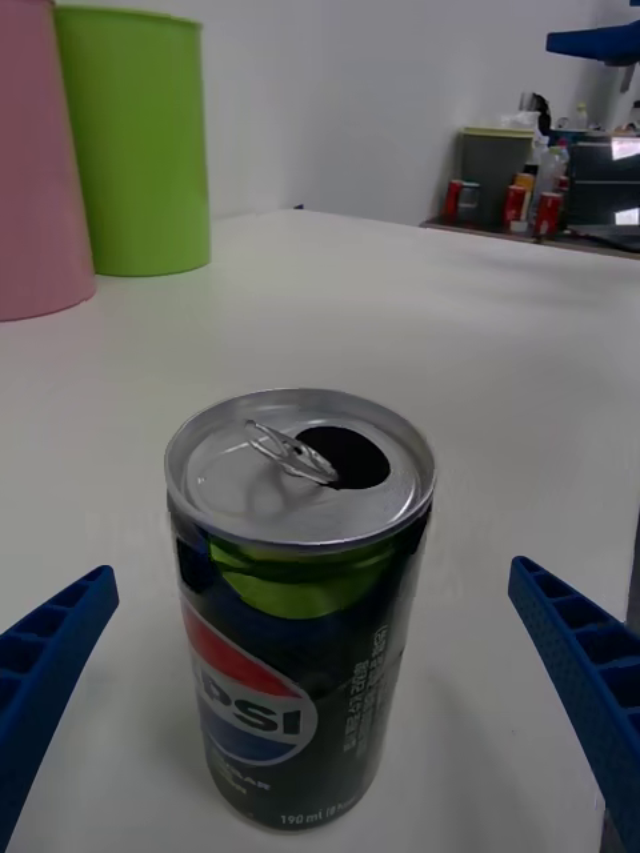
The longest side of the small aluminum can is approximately 4.4 in.
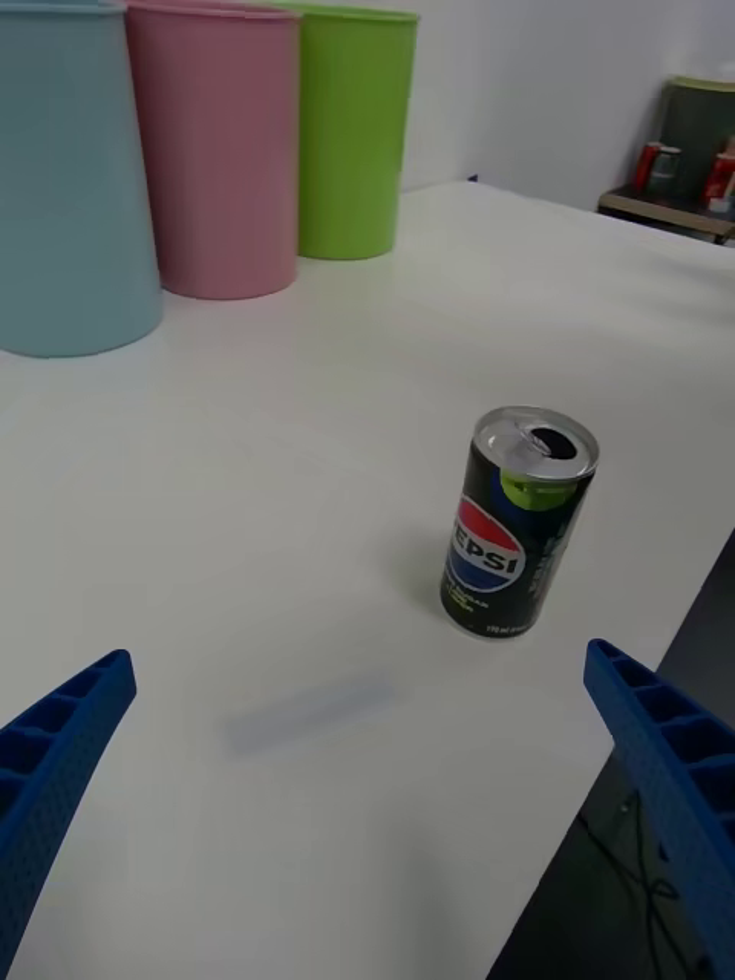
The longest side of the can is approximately 4.4 in.
